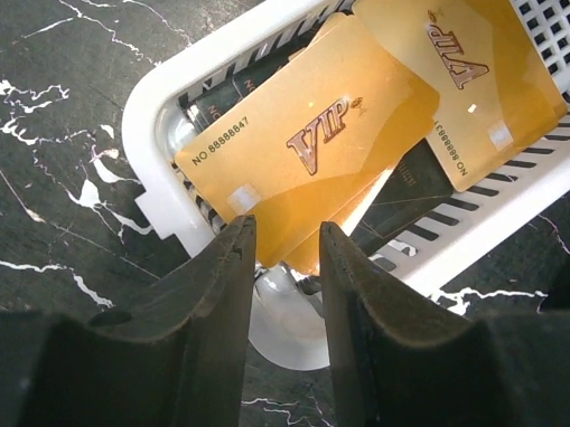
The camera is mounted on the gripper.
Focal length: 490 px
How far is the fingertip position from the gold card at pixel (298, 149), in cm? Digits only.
3.6
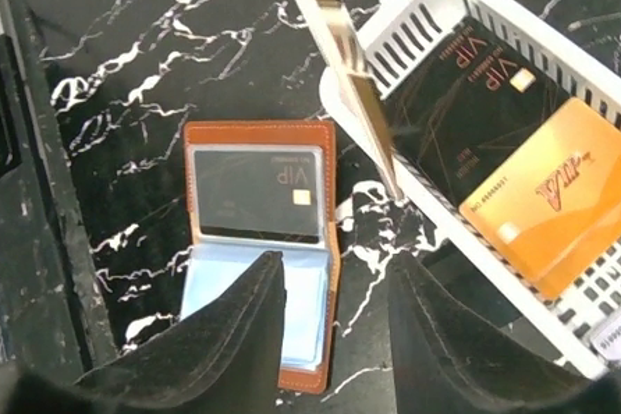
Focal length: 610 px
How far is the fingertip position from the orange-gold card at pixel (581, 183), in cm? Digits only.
19.8
